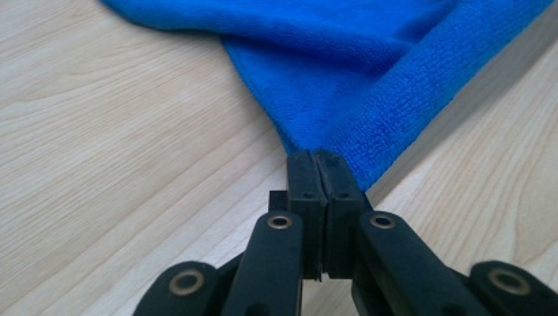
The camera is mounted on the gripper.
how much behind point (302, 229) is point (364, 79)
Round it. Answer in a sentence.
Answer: That's about 9 cm.
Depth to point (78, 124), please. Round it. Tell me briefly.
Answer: Close to 16 cm.
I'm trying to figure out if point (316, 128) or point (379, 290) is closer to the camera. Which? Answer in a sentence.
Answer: Point (379, 290) is nearer.
